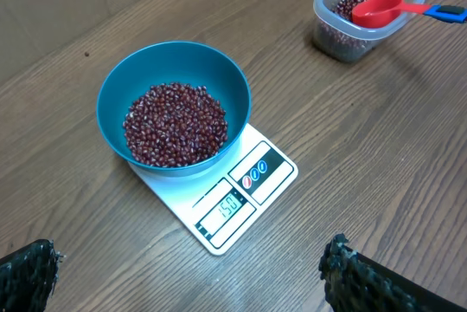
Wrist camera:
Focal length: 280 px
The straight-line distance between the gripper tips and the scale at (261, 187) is 26.1 cm.
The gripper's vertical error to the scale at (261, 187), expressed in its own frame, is 11.2 cm down.
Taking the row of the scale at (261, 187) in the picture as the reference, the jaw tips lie below it.
